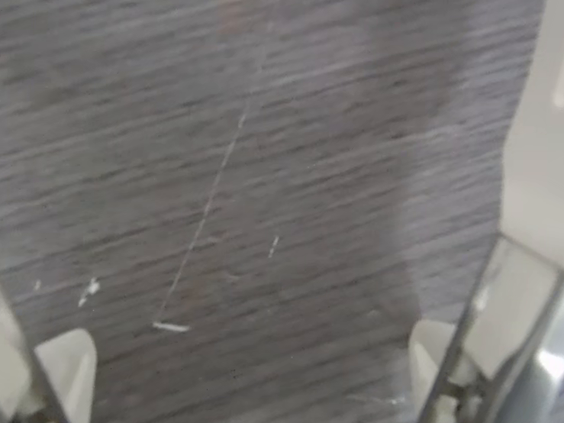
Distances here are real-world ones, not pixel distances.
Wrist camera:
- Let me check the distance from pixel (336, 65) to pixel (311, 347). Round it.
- Estimated: 0.06 m.
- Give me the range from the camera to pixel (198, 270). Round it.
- Looks like 0.10 m.
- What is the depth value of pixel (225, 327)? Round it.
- It's about 0.11 m away.
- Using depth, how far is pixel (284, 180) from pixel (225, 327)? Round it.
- Estimated: 0.03 m.
